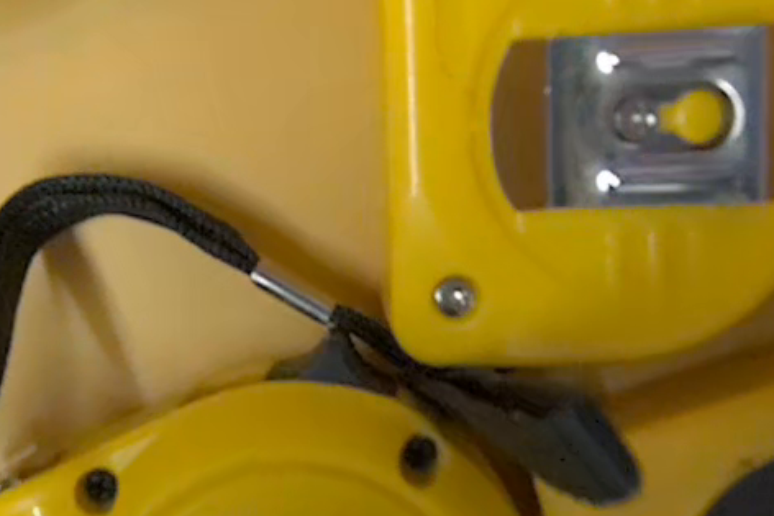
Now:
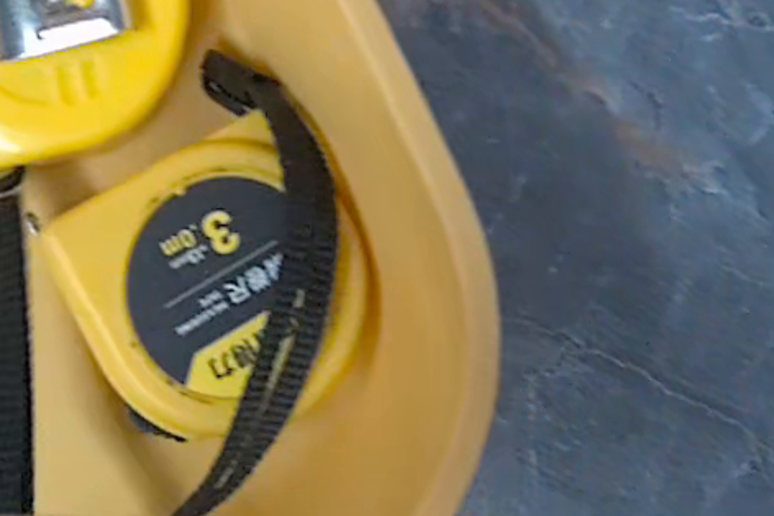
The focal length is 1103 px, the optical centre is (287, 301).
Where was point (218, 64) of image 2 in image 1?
out of view
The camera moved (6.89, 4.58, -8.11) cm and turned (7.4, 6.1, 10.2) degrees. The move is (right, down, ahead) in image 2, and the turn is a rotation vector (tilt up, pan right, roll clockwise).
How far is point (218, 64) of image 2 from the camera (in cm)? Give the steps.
Same point in image 1: out of view, so can't triangulate
Estimated depth ≈ 22.8 cm
